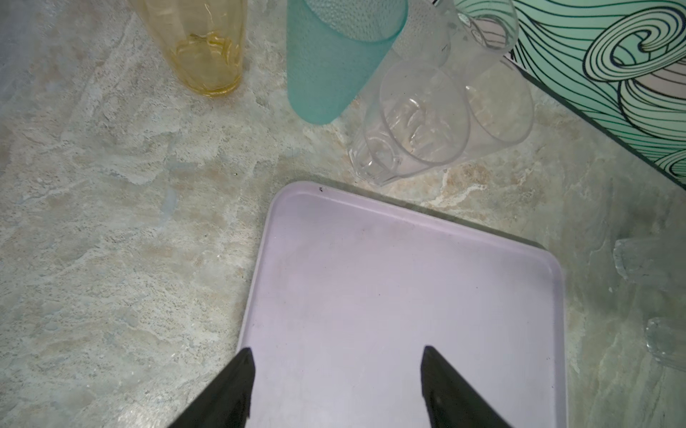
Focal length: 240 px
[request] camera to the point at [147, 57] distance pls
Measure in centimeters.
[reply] I'd estimate 21.6 cm.
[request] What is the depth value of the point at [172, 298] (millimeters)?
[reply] That's 195 mm.
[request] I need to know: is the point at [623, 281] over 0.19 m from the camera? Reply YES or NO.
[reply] YES
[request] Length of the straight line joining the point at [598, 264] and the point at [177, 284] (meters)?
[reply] Around 0.549 m, point to point.
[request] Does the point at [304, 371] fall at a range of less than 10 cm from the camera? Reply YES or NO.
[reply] NO
